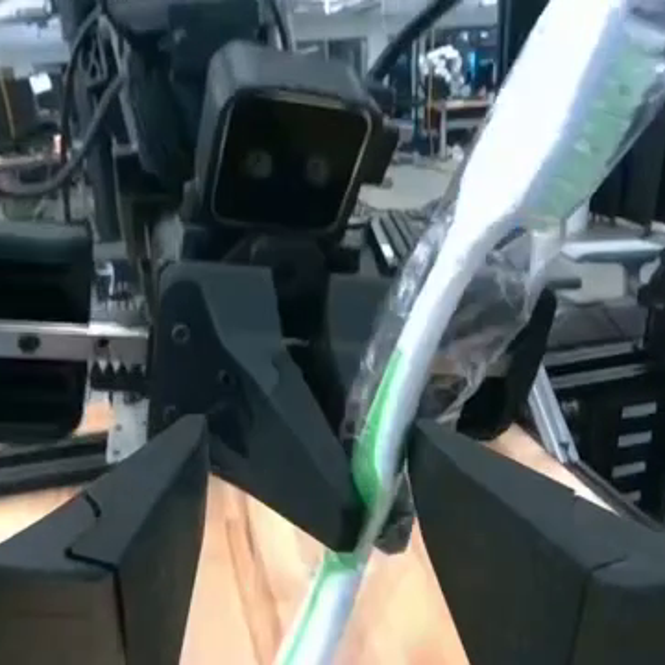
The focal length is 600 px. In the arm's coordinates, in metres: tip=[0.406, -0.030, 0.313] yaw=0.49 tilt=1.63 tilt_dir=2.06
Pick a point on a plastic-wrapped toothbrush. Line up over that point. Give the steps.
Plastic-wrapped toothbrush: pixel (608, 47)
Going straight down, the gripper lands at: (320, 581)
Offset right in the image ≈ 0.050 m
Offset up in the image ≈ 0.000 m
Image right, in the arm's axes = (cos(yaw), sin(yaw)) = (cos(0.49), sin(0.49)) = (0.882, 0.471)
Image up, in the arm's axes = (-sin(yaw), cos(yaw)) = (-0.471, 0.882)
Move = offset right × image right + offset up × image up = 0.050 × (0.882, 0.471) + 0.000 × (-0.471, 0.882) = (0.044, 0.024) m
New position = tip + move = (0.406, -0.030) + (0.044, 0.024) = (0.450, -0.006) m
Length of the move = √(0.044² + 0.024²) = 0.050 m
Lined up to begin with (within 0.02 m)? 0.050 ≥ 0.02, so no
